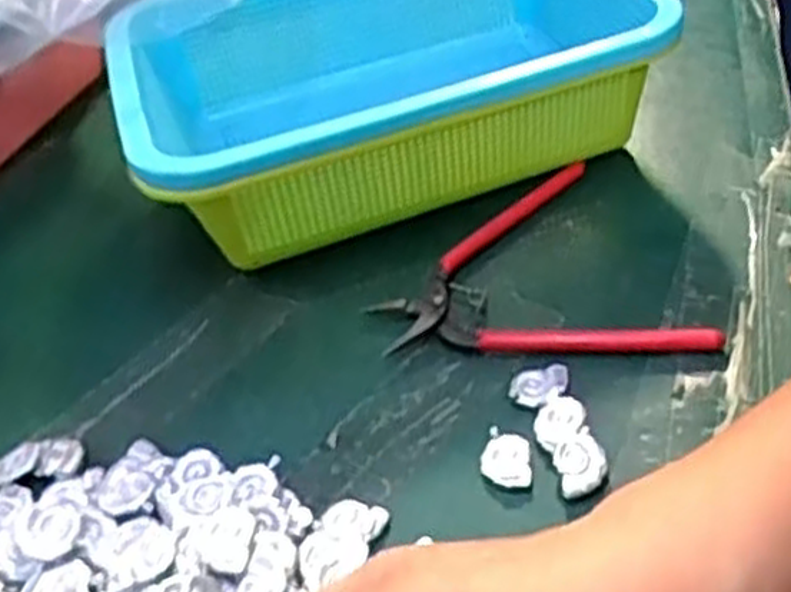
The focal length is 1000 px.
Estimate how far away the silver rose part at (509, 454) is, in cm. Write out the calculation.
Edges: (507, 432), (507, 491)
True size parallel to the image plane ≈ 2.2 cm
Size in the image = 491 - 432 = 59 px
Distance = focal length · true size / size in the image = 1000 · 2.2 / 59 = 37.3 cm
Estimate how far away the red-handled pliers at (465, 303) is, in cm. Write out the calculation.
Edges: (388, 347), (725, 345)
True size parallel to the image plane ≈ 15.1 cm
Size in the image = √((725 - 388)² + (347 - 345)²) = 337 px
Distance = focal length · true size / size in the image = 1000 · 15.1 / 337 = 44.8 cm
